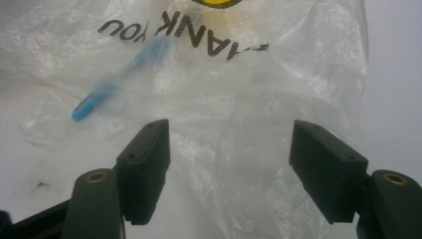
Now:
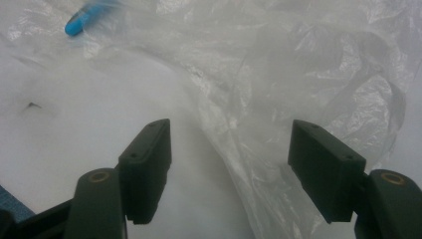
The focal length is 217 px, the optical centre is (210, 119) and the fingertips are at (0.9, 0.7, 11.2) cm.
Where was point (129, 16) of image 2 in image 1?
[131, 97]
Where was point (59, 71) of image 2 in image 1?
[66, 151]
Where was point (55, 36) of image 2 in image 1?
[63, 121]
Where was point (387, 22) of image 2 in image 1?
[331, 91]
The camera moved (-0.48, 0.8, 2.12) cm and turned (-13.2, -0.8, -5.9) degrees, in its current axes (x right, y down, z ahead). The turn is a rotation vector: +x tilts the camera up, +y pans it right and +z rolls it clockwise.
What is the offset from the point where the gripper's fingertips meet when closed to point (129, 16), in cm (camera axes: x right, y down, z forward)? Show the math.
Match in image 1: (131, 97)
Lens distortion: small
Corrected for the turn = (131, 97) rotated by (13.2, 0.8, 5.9) degrees = (136, 36)
Parallax in y = 36 - 16 = 20 px
Pixels from centre = 36 - 119 = -83 px
Depth = (focal length · move down - pixels from centre · move ahead) / parallax = (217 · 0.8 - (-83) · 2.12) / 20 = (173.6 - (-175.96)) / 20 = 349.56 / 20 = 17.5 cm
Right of the camera = (x - centre x) · depth / focal length = (129 - 210) · 17.5 / 217 = -6.5 cm
Down from the camera = (y - centre y) · depth / focal length = (16 - 119) · 17.5 / 217 = -8.3 cm
From the fingertips = (right, down, depth) - fingertips = (-6.5, -8.3, 17.5) - (0.9, 0.7, 11.2) = (-7.4, -9.0, 6.3) cm
Between the fingers? no
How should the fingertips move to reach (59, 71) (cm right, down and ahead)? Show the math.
Match in image 1: (66, 151)
Lens distortion: small
Corrected for the turn = (66, 151) rotated by (13.2, 0.8, 5.9) degrees = (70, 86)
Parallax in y = 86 - 71 = 15 px
Pixels from centre = 86 - 119 = -33 px
Depth = (focal length · move down - pixels from centre · move ahead) / parallax = (217 · 0.8 - (-33) · 2.12) / 15 = (173.6 - (-69.96)) / 15 = 243.56 / 15 = 16.2 cm
Right of the camera ≈ -11.4 cm
Down from the camera ≈ -3.7 cm
From the fingertips = (right, down, depth) - fingertips = (-11.4, -3.7, 16.2) - (0.9, 0.7, 11.2) = (-12.3, -4.4, 5.0) cm
Between the fingers? no
